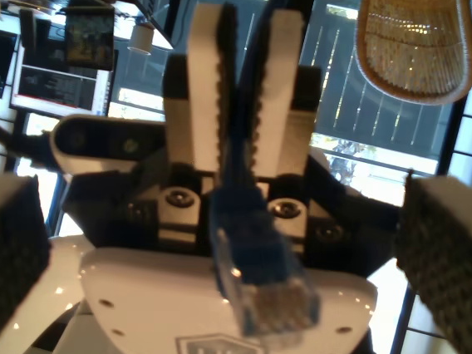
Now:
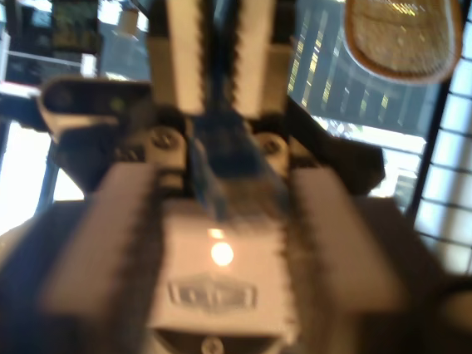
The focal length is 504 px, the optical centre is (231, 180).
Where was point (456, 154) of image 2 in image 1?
[470, 178]
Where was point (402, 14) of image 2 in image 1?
[415, 33]
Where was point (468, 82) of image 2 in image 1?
out of view
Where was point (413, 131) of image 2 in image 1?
[427, 153]
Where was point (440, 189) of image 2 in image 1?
hidden
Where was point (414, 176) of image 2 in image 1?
hidden
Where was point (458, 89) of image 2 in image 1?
out of view
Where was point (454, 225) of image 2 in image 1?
hidden
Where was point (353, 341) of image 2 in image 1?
on the gripper
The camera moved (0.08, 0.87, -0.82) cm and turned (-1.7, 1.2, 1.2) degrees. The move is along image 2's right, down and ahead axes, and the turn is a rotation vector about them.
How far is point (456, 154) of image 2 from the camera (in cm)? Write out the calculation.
In image 1: (470, 178)
Lens distortion: small
Without the rotation = (470, 178) rotated by (1.7, -1.2, -1.2) degrees = (457, 158)
Disparity in y = 158 - 154 = 4 px, too small to triangulate
Depth: about 217.2 cm
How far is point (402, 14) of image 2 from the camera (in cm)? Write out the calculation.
In image 1: (415, 33)
Lens distortion: small
Without the rotation = (415, 33) rotated by (1.7, -1.2, -1.2) degrees = (401, 14)
Disparity in x = 401 - 402 = -1 px, too small to triangulate
Depth: about 213.2 cm
